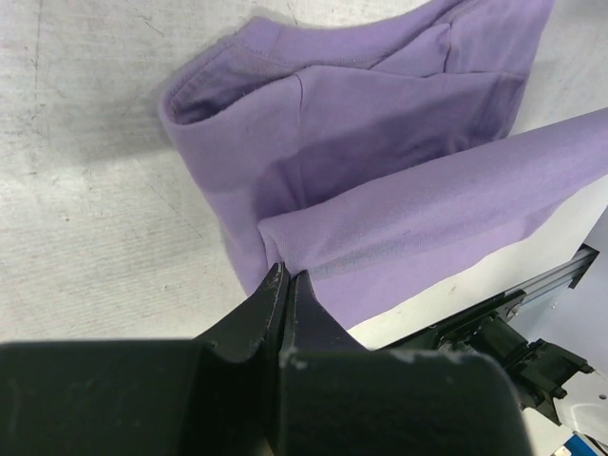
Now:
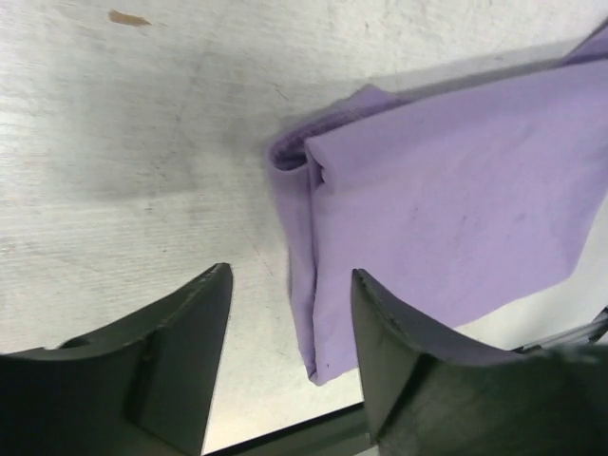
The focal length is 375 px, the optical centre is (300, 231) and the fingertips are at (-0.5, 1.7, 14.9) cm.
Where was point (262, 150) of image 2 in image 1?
[153, 100]
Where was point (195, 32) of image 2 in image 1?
out of view
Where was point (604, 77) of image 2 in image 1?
out of view
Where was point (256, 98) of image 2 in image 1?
[125, 34]
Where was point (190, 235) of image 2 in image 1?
[92, 199]
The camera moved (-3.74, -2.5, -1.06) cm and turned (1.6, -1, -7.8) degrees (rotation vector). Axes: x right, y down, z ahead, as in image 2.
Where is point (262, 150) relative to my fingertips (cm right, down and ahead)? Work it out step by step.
Match in image 1: (153, 100)
Lens distortion: small
Without the rotation = (153, 100) rotated by (-1.6, 1, 7.8) degrees = (180, 94)
Shift in x = 180 − 262 = -82 px
Pixels from centre = 180 − 300 = -120 px
Depth = (focal length × move right − pixels from centre × move ahead) ÷ shift = (375 × (-3.74) − (-120) × (-1.06)) ÷ (-82) = (-1402.5 − 127.2) ÷ (-82) = -1529.7 ÷ (-82) = 18.7 cm
Right of the camera = (x − centre x) × depth ÷ focal length = (262 − 300) × 18.7 ÷ 375 = -1.9 cm
Down from the camera = (y − centre y) × depth ÷ focal length = (150 − 231) × 18.7 ÷ 375 = -4.0 cm
From the fingertips = (right, down, depth) − fingertips = (-1.9, -4.0, 18.7) − (-0.5, 1.7, 14.9) = (-1.4, -5.7, 3.8) cm
Between the fingers? no
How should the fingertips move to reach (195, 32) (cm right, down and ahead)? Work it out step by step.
Match in image 1: out of view, so can't triangulate
Depth by eye ≈ 13.6 cm
Right of the camera = (x − centre x) × depth ÷ focal length = (195 − 300) × 13.6 ÷ 375 = -3.8 cm
Down from the camera = (y − centre y) × depth ÷ focal length = (32 − 231) × 13.6 ÷ 375 = -7.2 cm
From the fingertips = (right, down, depth) − fingertips = (-3.8, -7.2, 13.6) − (-0.5, 1.7, 14.9) = (-3.3, -8.9, -1.3) cm
Between the fingers? no
